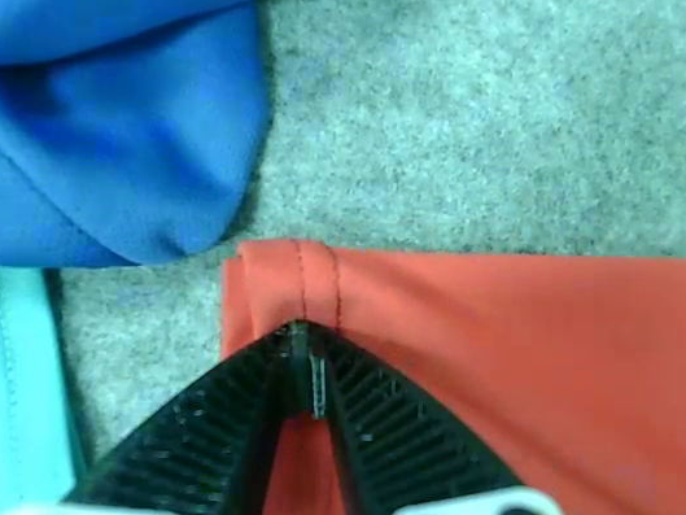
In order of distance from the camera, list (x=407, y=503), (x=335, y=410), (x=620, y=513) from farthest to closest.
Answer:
(x=620, y=513) > (x=335, y=410) > (x=407, y=503)

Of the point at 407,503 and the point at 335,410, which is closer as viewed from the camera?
the point at 407,503

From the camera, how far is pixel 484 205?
0.137 m

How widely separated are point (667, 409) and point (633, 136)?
0.062 m

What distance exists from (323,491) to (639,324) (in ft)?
0.249

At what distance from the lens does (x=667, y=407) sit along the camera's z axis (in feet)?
0.420

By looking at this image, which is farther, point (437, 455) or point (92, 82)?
point (92, 82)

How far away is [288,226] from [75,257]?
45 mm

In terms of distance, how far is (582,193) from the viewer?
5.43 inches

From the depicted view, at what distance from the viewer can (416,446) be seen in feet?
0.299

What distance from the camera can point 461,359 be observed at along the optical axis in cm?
12.7

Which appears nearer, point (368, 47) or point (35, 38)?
point (35, 38)

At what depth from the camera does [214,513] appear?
0.080 meters

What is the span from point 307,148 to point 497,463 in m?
0.081

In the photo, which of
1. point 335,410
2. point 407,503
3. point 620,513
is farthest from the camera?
point 620,513

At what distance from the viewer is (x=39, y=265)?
11.2 centimetres

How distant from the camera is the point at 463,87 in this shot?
140 millimetres

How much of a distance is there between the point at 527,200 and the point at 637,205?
1.00 inches

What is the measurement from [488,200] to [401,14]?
0.050 metres

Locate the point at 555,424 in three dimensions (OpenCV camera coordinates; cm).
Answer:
(4.5, 3.5, 12.7)

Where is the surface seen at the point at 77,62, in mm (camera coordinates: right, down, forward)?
(-58, -42, 126)

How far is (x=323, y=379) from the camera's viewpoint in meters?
0.115

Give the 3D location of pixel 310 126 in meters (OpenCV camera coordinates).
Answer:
(-0.008, -0.031, 0.138)
